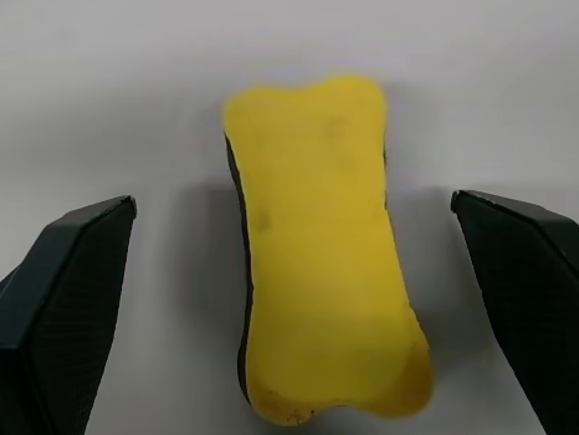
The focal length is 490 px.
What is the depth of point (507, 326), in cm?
8.3
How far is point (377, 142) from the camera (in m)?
0.10
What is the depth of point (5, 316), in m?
0.06
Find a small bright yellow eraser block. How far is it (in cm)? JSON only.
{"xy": [332, 334], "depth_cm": 8.9}
